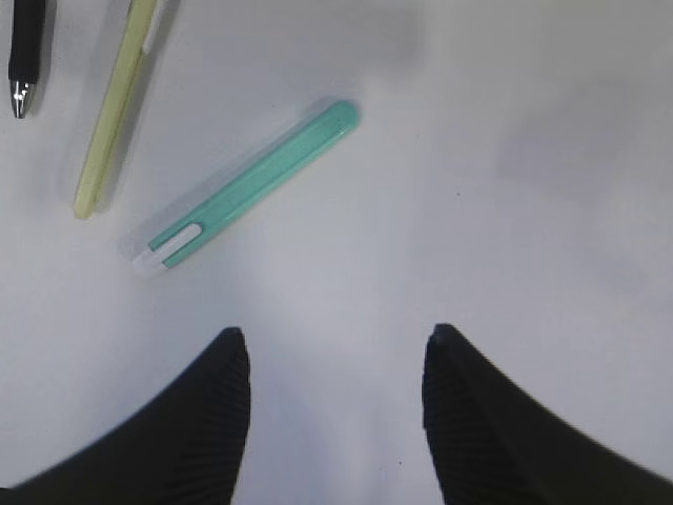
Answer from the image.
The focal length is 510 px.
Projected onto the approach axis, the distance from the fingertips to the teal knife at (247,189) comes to 5.3 in.
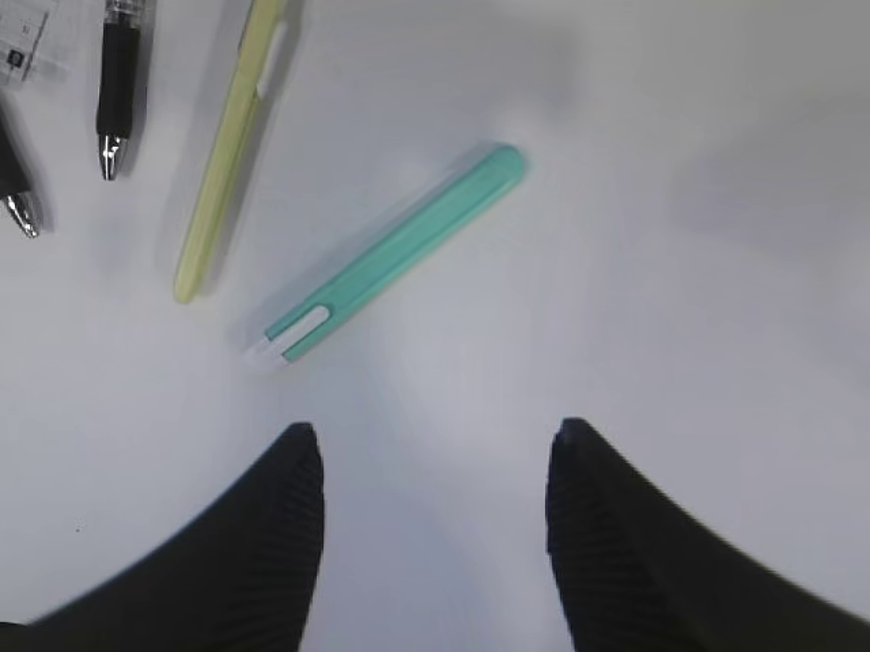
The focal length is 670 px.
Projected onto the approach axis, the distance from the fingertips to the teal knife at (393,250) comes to 5.3 in.
